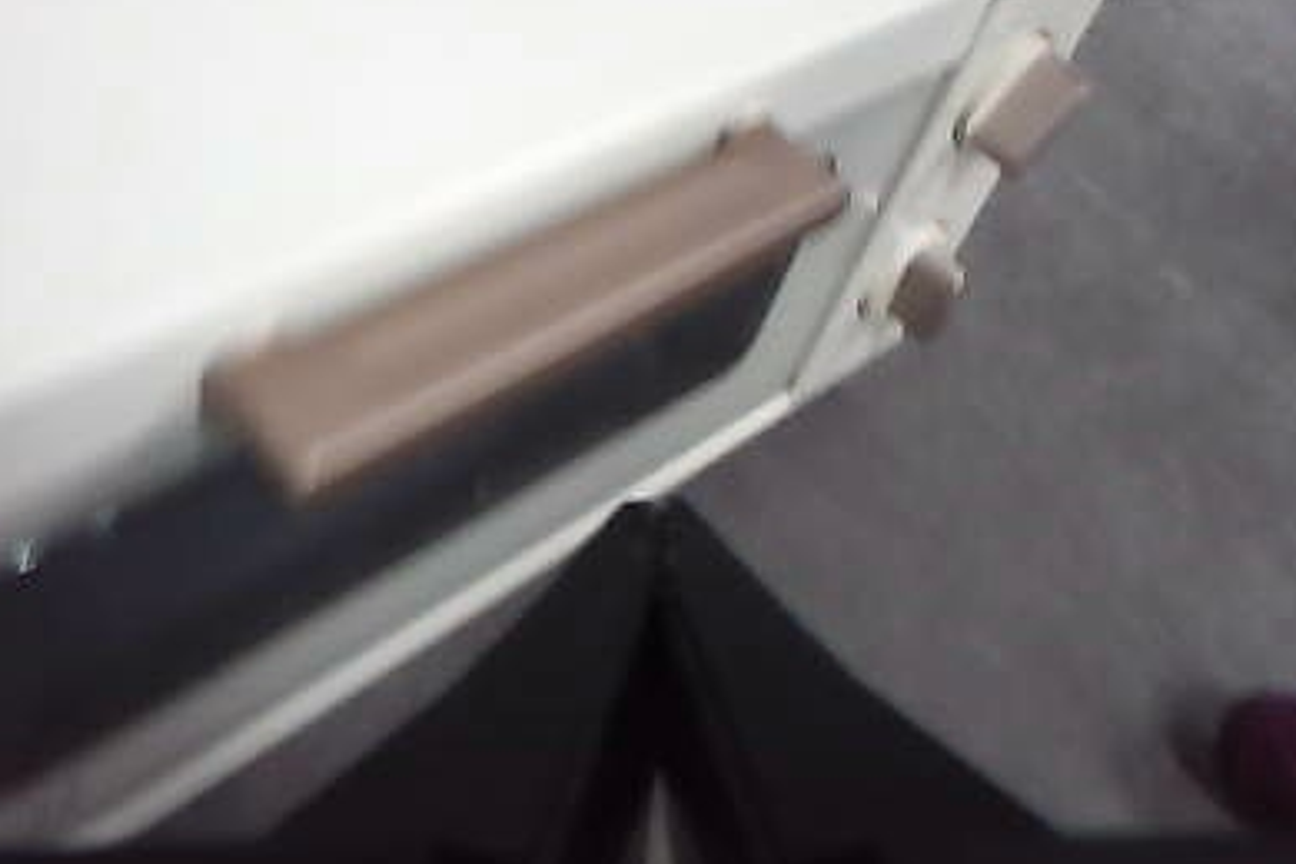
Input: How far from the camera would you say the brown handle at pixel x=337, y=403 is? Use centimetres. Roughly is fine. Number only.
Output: 24
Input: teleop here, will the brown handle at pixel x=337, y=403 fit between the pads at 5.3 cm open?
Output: yes
